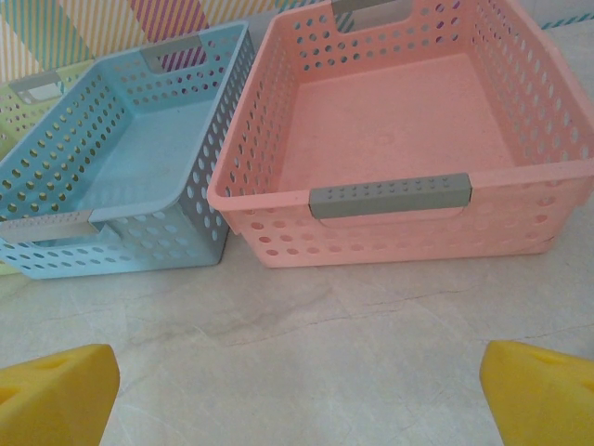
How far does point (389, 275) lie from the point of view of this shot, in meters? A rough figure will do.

Approximately 0.25 m

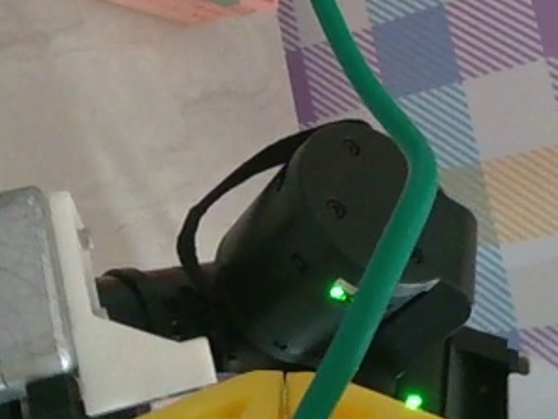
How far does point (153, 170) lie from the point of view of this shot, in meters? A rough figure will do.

Approximately 0.56 m

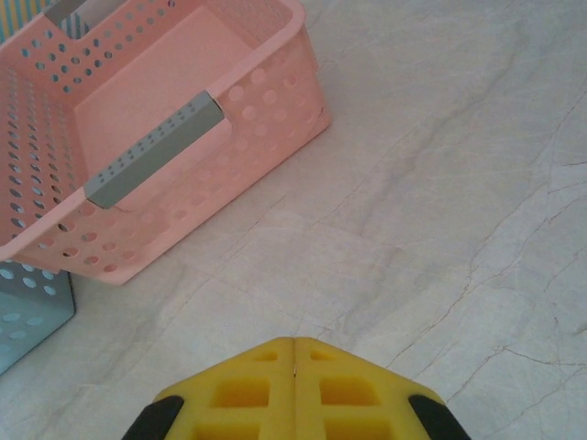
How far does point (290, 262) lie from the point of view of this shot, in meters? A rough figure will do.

Approximately 0.21 m

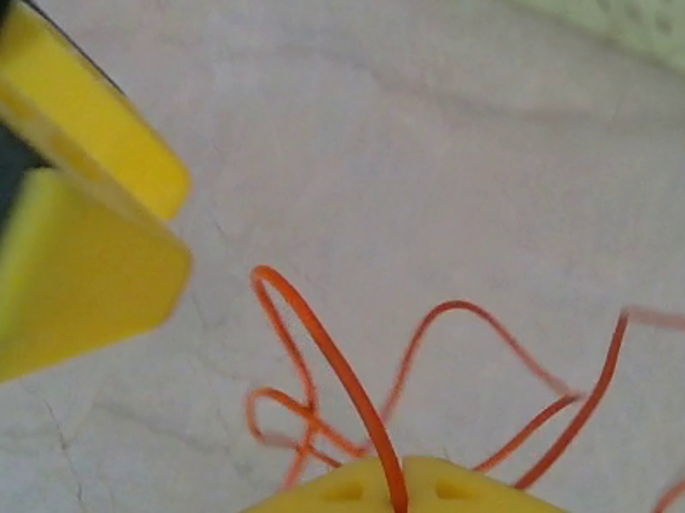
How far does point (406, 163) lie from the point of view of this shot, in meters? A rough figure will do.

Approximately 0.29 m

